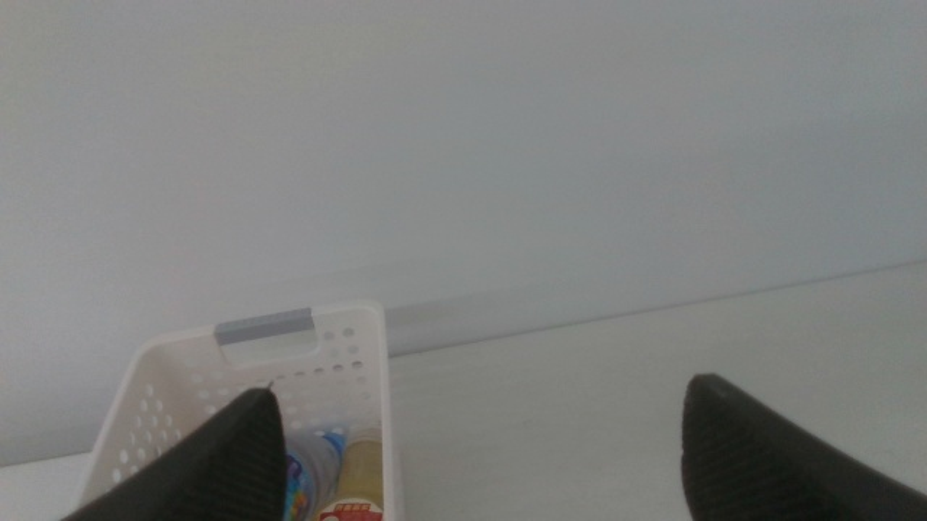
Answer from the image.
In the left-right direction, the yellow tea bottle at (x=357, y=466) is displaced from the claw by 8.8 cm left.
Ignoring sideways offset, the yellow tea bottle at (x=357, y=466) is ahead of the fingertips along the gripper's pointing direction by 31.8 cm.
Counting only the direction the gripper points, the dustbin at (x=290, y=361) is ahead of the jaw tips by 35.5 cm.
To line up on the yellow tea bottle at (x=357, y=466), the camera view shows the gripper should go down.
